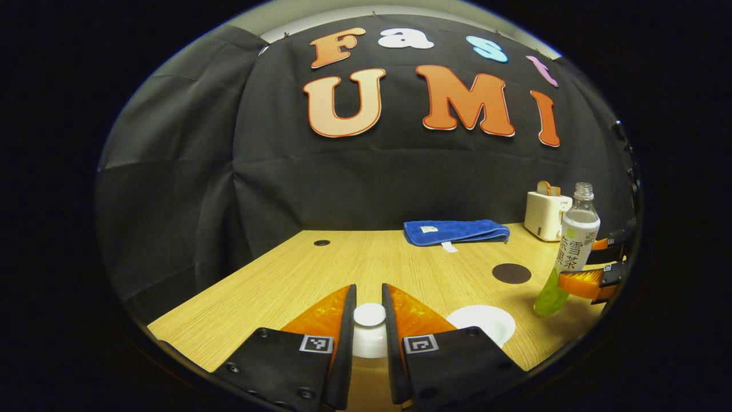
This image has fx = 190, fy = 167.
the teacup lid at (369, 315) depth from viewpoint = 10 cm
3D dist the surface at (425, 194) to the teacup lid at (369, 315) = 58 cm
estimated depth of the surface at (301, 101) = 55 cm
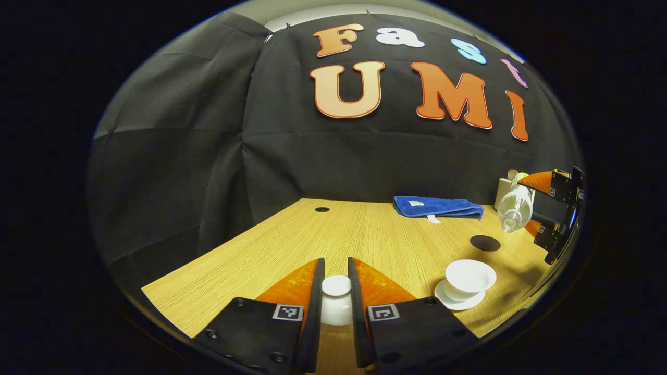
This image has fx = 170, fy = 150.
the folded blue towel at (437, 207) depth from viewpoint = 53 cm
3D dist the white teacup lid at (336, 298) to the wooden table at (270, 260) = 23 cm
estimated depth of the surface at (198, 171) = 42 cm
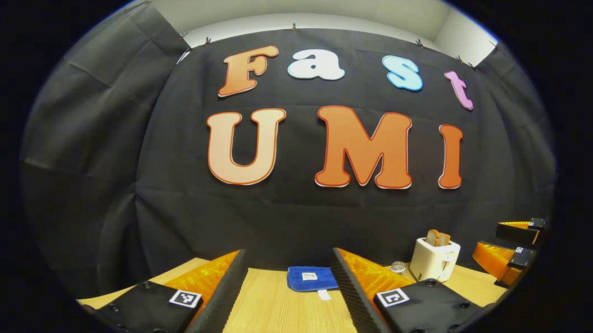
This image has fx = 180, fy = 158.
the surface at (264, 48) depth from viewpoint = 67 cm
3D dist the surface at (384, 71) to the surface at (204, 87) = 77 cm
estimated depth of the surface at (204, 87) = 63 cm
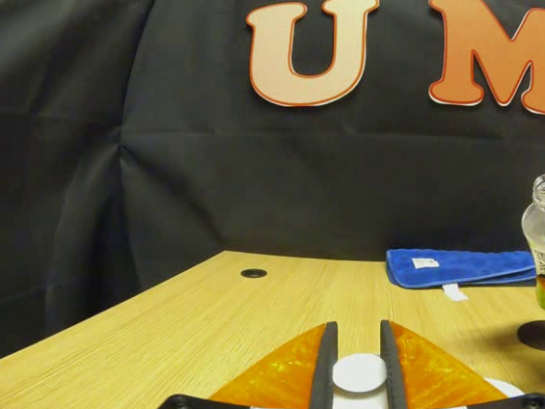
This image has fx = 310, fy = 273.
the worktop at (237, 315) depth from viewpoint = 43 cm
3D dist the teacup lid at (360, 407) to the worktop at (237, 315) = 38 cm
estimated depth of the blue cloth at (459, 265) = 52 cm
